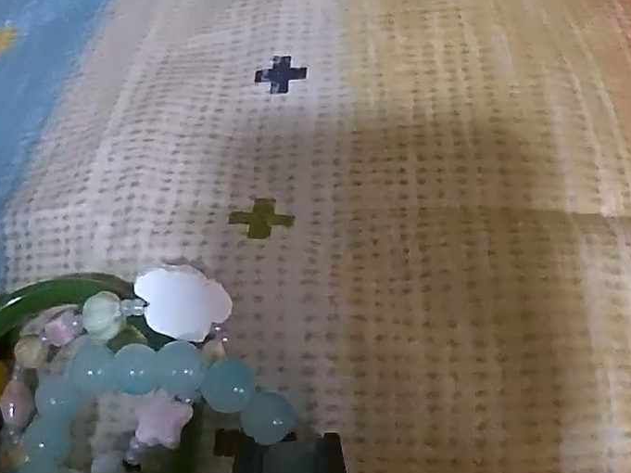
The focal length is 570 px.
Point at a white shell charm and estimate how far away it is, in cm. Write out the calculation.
Pixel: (183, 300)
Edges: (136, 276), (220, 328)
Apparent size = sqrt((220 - 136)**2 + (328 - 276)**2) = 99 px
Real size ~ 2.3 cm
Distance from the camera = focal length * real size / apparent size = 570 * 2.3 / 99 = 13.2 cm
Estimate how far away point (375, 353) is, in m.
0.129
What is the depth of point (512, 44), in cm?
15.9
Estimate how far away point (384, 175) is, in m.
0.147
